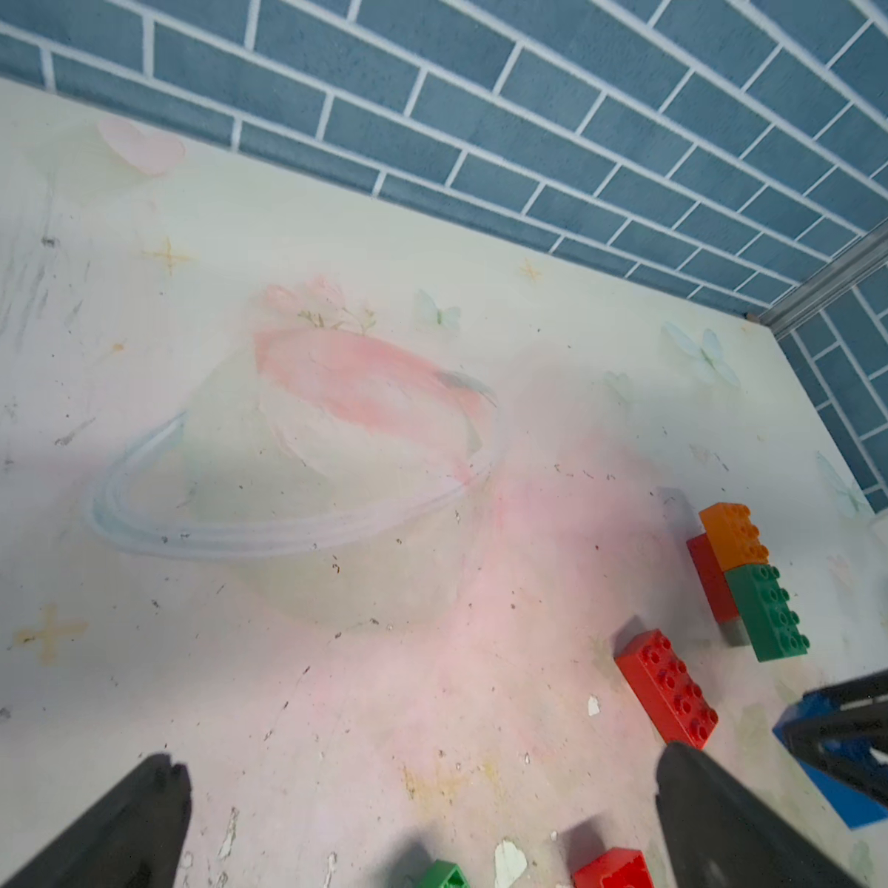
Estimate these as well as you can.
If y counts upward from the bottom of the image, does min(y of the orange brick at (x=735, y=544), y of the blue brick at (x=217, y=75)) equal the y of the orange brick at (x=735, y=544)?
Yes
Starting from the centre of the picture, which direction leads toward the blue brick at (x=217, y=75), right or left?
Left
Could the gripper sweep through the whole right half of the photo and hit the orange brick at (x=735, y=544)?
Yes
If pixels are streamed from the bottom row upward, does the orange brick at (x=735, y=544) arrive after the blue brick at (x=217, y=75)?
No
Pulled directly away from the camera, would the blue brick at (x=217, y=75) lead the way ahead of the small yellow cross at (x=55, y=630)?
Yes
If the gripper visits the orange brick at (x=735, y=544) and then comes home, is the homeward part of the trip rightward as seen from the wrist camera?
No
